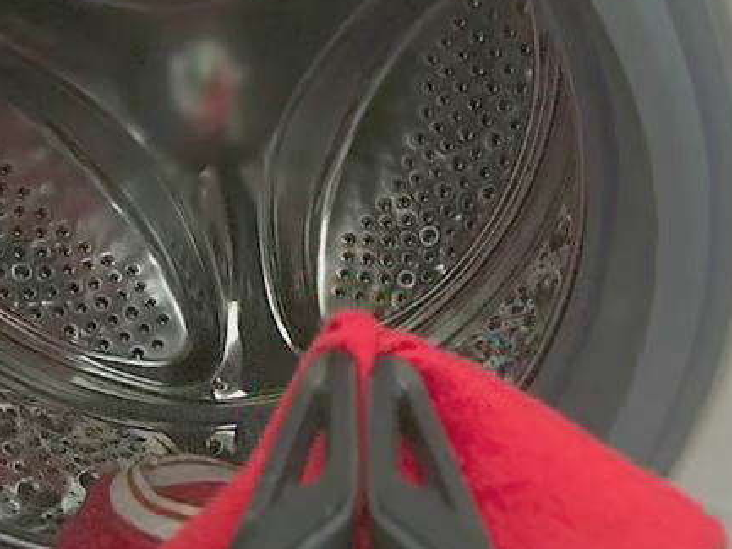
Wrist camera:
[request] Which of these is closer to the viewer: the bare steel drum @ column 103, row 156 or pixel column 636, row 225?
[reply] pixel column 636, row 225
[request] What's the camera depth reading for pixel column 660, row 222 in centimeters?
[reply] around 22.1 cm
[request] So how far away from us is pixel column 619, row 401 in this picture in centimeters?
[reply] around 25.0 cm
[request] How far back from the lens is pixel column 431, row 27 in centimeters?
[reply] around 53.2 cm
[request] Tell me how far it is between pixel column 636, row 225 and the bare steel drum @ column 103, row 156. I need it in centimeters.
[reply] around 39.2 cm
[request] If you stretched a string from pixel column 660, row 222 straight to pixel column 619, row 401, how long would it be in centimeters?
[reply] around 6.0 cm
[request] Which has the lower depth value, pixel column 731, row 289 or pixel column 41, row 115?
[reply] pixel column 731, row 289
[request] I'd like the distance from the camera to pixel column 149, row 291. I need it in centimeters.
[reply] around 58.1 cm
